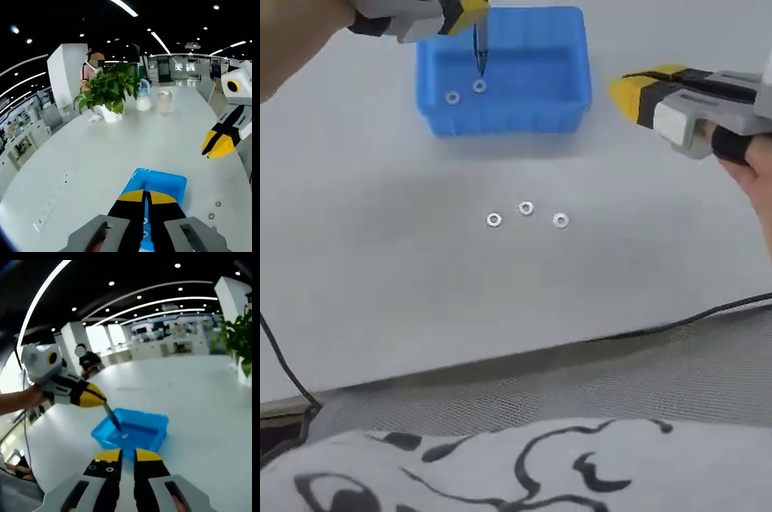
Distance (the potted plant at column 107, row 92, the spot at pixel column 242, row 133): 557 millimetres
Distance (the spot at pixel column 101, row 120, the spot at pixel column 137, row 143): 408 millimetres
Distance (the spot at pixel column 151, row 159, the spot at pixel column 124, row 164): 92 millimetres
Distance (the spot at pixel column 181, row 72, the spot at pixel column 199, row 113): 5740 millimetres
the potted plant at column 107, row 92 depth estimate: 549 millimetres
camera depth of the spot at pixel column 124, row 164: 349 millimetres
